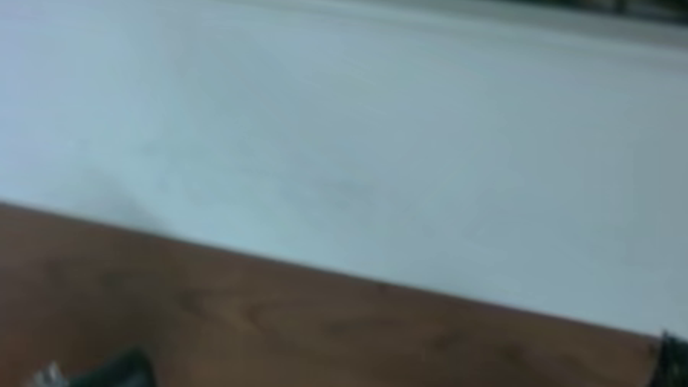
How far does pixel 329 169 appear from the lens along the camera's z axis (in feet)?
2.07

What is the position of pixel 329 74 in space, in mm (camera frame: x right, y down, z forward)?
(-14, -132, 565)

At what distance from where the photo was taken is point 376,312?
0.65 meters

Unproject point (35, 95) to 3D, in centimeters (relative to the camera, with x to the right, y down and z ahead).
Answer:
(-40.3, -12.8, 69.9)

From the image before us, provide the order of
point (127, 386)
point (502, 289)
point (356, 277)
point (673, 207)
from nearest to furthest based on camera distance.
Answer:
1. point (127, 386)
2. point (673, 207)
3. point (502, 289)
4. point (356, 277)

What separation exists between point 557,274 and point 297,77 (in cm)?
40.8

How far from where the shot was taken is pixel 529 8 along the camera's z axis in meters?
0.51

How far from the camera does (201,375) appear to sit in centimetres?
57.0

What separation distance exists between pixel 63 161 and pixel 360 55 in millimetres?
473

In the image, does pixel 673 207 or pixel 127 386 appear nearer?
pixel 127 386

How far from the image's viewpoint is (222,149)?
0.66 metres

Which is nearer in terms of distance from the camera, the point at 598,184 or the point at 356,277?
the point at 598,184

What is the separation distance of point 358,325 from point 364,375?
7.7 centimetres

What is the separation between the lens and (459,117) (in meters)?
0.55

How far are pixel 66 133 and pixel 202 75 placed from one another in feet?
0.80

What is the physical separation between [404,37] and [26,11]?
0.46 m

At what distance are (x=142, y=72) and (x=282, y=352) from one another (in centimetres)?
37.8

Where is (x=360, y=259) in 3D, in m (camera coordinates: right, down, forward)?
(0.024, 0.093, 0.694)

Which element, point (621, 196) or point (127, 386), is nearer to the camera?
point (127, 386)

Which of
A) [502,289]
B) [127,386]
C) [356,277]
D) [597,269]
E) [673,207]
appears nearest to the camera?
[127,386]

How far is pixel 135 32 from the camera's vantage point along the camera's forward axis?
1.993 ft

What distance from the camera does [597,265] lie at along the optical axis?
1.953 feet

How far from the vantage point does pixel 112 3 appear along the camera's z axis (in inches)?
23.54
